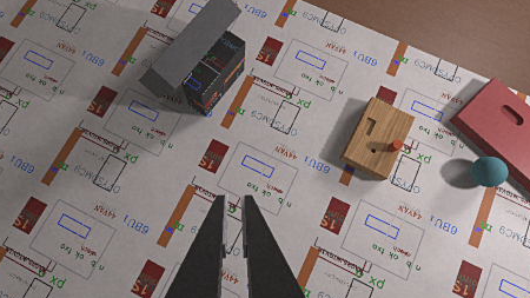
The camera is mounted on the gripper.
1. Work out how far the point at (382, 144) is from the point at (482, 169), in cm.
13 cm
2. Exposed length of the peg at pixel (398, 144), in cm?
2 cm
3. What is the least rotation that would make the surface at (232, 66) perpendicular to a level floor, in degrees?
1°
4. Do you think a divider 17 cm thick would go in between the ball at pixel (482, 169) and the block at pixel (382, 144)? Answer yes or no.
no
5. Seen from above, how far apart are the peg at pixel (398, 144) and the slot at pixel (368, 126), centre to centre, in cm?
4 cm
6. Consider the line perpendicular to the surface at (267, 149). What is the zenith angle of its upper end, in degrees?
0°
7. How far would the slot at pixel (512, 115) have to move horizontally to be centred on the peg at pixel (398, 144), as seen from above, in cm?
19 cm
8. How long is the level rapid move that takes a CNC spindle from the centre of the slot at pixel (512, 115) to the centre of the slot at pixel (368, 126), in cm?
21 cm
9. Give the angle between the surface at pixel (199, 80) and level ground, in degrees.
0°
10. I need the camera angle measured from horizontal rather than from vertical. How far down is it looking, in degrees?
74°
